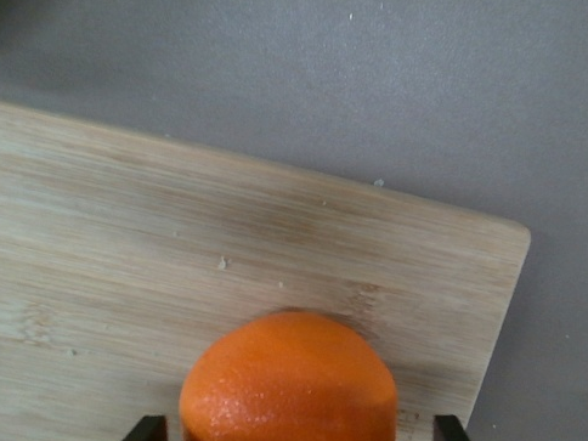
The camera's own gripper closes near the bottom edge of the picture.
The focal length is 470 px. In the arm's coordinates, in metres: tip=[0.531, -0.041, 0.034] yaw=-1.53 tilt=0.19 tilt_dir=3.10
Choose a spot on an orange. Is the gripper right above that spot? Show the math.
Orange: pixel (288, 408)
Where the gripper would land: (301, 427)
Error right in the image ~ -0.001 m
Error up in the image ~ 0.025 m
Image right, in the arm's axes = (cos(yaw), sin(yaw)) = (cos(-1.53), sin(-1.53)) = (0.041, -0.999)
Image up, in the arm's axes = (-sin(yaw), cos(yaw)) = (0.999, 0.041)
Move = error right * image right + error up * image up = -0.001 * (0.041, -0.999) + 0.025 * (0.999, 0.041) = (0.025, 0.002) m
Goal = tip + move = (0.531, -0.041) + (0.025, 0.002) = (0.556, -0.039) m
Distance to move = sqrt(0.025**2 + 0.002**2) = 0.025 m
Lined up (within 0.02 m)? 0.025 >= 0.02, so no
